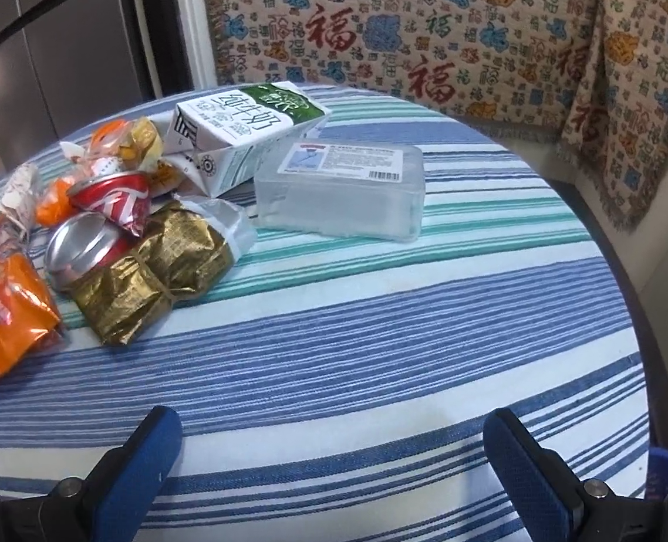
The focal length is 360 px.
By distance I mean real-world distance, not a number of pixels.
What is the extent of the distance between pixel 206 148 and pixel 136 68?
2.894 feet

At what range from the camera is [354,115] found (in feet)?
1.070

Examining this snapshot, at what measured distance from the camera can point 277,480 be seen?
0.343 feet

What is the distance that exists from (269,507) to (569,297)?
0.169 meters

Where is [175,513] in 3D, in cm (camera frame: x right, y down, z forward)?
(-5.5, 8.2, 9.4)

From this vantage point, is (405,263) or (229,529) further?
(405,263)

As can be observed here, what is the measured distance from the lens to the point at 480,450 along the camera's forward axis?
0.358 ft

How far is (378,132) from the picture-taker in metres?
0.294

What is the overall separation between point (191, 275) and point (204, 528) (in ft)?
0.346

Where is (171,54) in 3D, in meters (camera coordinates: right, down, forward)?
(-0.400, -0.556, 0.722)

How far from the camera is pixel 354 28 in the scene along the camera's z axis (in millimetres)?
711

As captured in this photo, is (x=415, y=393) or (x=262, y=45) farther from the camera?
(x=262, y=45)

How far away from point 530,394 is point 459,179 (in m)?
0.162

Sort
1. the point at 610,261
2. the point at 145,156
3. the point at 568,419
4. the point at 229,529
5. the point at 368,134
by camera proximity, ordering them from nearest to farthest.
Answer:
the point at 229,529 < the point at 568,419 < the point at 145,156 < the point at 368,134 < the point at 610,261

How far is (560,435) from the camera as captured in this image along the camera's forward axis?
10.9 centimetres

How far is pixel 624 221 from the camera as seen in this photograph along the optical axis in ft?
2.099

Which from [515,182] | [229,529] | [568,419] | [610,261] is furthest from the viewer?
[610,261]

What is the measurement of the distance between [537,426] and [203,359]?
5.42 inches

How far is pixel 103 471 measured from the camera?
0.064m

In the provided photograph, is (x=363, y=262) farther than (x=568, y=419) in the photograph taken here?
Yes

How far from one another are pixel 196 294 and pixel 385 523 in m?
0.122

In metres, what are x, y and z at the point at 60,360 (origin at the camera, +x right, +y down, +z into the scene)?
(-0.135, 0.040, 0.136)

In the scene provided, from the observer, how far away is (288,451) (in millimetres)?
112
